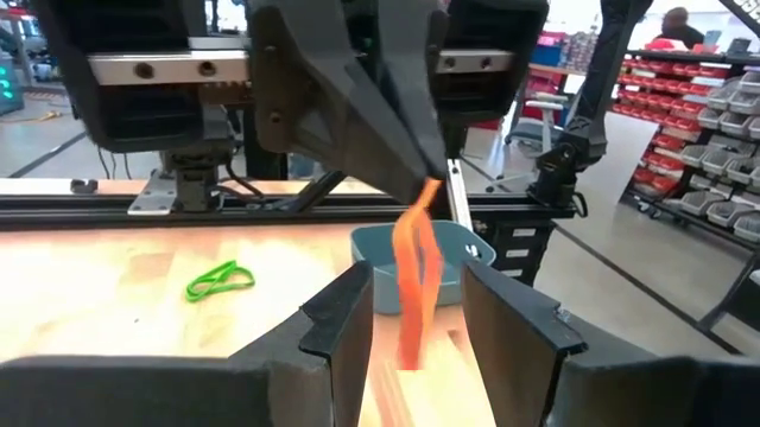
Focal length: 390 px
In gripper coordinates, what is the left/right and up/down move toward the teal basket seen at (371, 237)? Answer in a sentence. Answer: You'd move 2.6 centimetres to the left and 12.4 centimetres down.
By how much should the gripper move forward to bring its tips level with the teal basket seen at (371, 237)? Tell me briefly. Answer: 32.6 centimetres or so.
